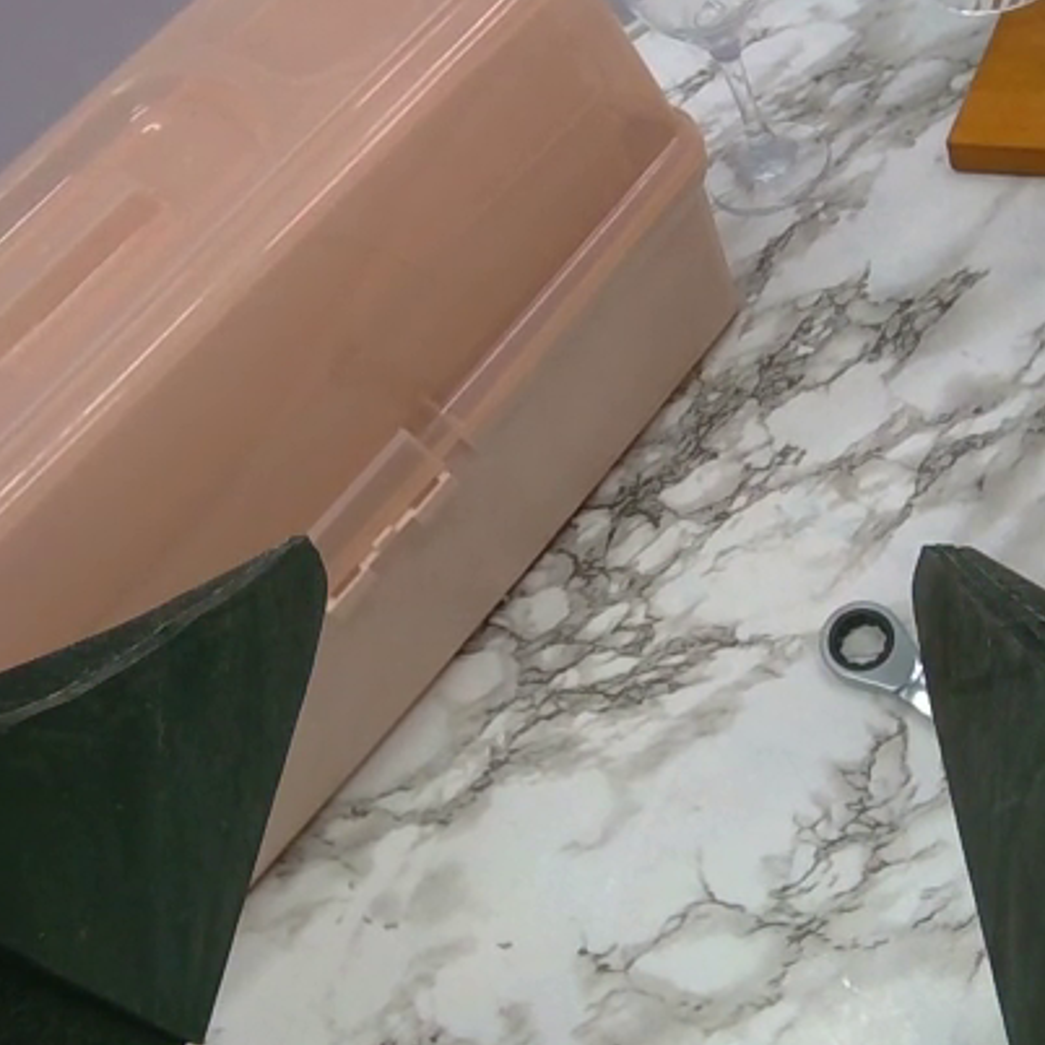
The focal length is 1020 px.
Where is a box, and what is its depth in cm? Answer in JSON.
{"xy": [362, 266], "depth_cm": 34.7}
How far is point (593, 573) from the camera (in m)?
0.47
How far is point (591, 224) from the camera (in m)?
0.40
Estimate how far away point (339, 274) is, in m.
0.34
